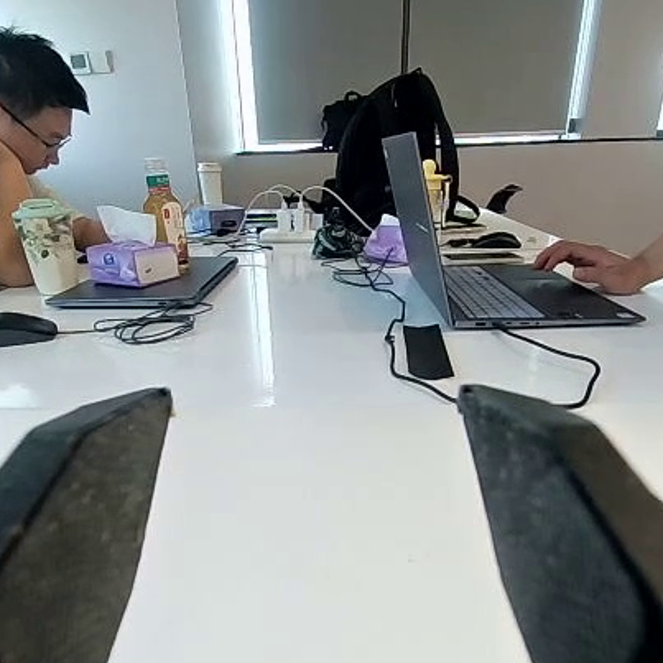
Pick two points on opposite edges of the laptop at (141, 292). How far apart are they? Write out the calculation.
True span ≈ 26.2 cm
Edge pixels: (73, 308), (227, 274)
Span in pixels = sqrt((227 - 73)^2 + (308 - 274)^2) = 158 px
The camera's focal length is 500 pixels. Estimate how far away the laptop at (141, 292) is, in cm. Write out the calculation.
Depth = focal length * true span / span in pixels = 500 * 26.2 / 158 = 82.9 cm
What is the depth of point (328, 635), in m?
0.250
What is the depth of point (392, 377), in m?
0.521
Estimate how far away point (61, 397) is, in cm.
49.9
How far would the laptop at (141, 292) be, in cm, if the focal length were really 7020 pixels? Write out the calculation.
Depth = focal length * true span / span in pixels = 7020 * 26.2 / 158 = 1164.1 cm
